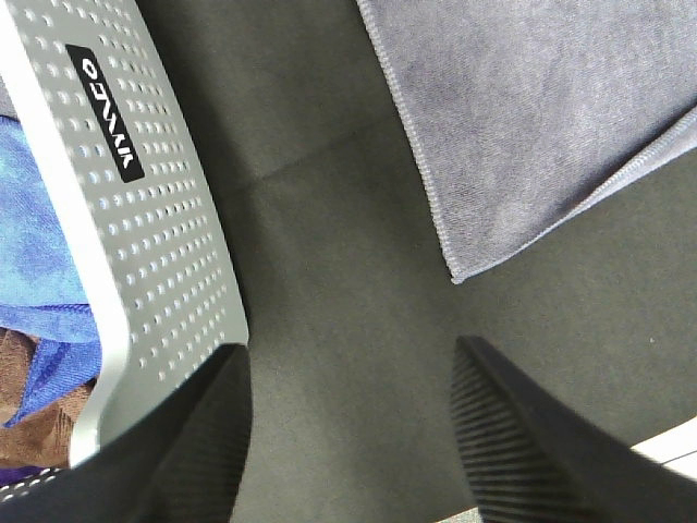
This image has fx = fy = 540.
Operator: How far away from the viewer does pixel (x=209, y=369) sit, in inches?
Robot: Maybe 4.0 in.
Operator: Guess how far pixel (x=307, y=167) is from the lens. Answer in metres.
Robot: 0.333 m or so.
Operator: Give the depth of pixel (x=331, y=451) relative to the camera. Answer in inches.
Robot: Depth: 14.4 in.
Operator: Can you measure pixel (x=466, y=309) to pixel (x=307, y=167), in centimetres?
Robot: Best guess: 13.3 cm.
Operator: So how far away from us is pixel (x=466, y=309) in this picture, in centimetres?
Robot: The depth is 33.6 cm.
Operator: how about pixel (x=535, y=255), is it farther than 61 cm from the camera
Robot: No.
